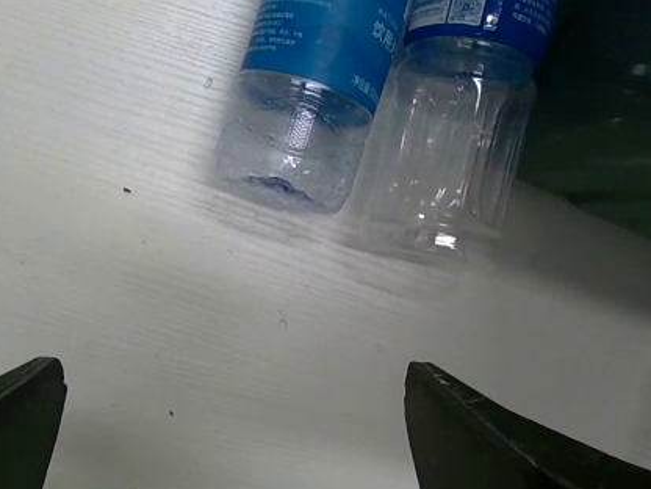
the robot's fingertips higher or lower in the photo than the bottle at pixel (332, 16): lower
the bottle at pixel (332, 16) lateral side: right
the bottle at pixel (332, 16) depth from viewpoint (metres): 0.242
